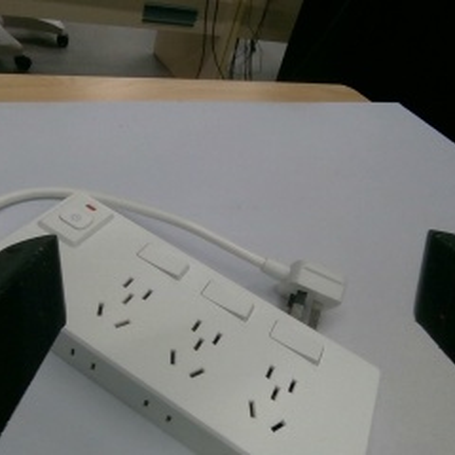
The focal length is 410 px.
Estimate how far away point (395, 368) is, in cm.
26.0
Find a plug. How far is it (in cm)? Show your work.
Pixel: (313, 287)
Edges: (284, 277), (333, 306)
Apparent size = sqrt((333 - 284)^2 + (306 - 277)^2) = 57 px
Actual size: about 3.6 cm
Distance from the camera = focal length * actual size / apparent size = 410 * 3.6 / 57 = 25.9 cm
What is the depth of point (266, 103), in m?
0.515
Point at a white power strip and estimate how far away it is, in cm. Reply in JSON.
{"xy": [249, 385], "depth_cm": 19.9}
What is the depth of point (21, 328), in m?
0.078
